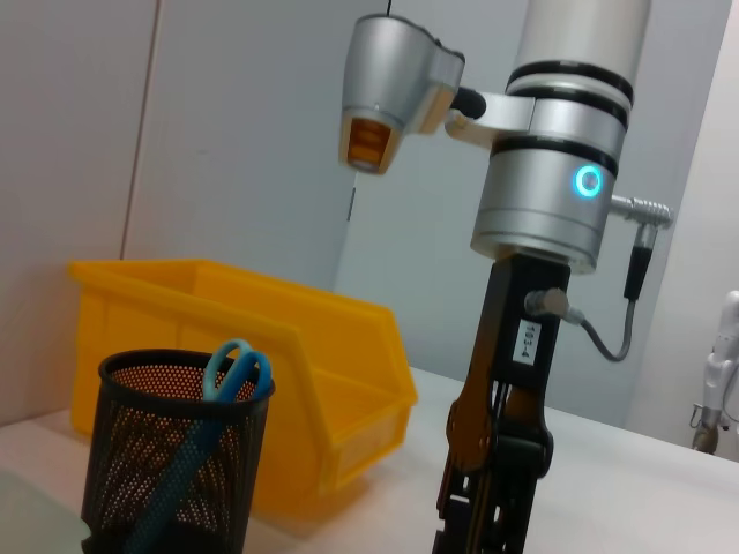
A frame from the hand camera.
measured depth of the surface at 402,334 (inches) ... 36.6
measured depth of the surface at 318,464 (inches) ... 16.0
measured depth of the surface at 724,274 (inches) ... 89.8
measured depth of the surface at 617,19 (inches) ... 12.4
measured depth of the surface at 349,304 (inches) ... 21.2
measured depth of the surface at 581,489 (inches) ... 22.6
